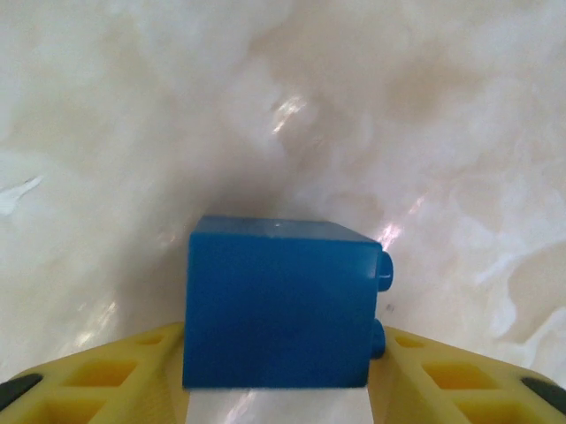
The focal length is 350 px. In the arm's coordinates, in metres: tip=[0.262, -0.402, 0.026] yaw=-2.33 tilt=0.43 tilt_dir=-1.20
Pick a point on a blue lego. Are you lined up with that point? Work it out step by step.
Blue lego: at (281, 291)
Where the gripper would land: (280, 341)
Offset right in the image ~ -0.004 m
Offset up in the image ~ 0.021 m
Image right, in the arm's axes = (cos(yaw), sin(yaw)) = (cos(-2.33), sin(-2.33)) = (-0.688, -0.725)
Image up, in the arm's axes = (-sin(yaw), cos(yaw)) = (0.725, -0.688)
Move = offset right * image right + offset up * image up = -0.004 * (-0.688, -0.725) + 0.021 * (0.725, -0.688) = (0.018, -0.012) m
New position = tip + move = (0.262, -0.402) + (0.018, -0.012) = (0.280, -0.414) m
Length of the move = sqrt(0.018**2 + (-0.012)**2) = 0.022 m
Lined up (within 0.02 m)? 0.022 >= 0.02, so no
